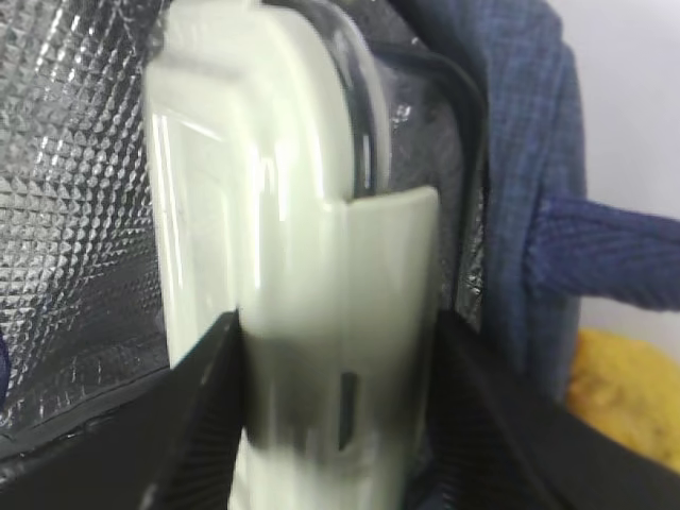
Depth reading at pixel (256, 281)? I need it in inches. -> Pixel (256, 281) is at a depth of 3.7 in.
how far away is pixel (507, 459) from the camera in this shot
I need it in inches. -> The distance from the camera to pixel (507, 459) is 2.6 in.
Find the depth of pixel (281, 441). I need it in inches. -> From the viewpoint of this photo, pixel (281, 441) is 4.0 in away.
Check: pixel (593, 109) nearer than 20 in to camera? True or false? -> true
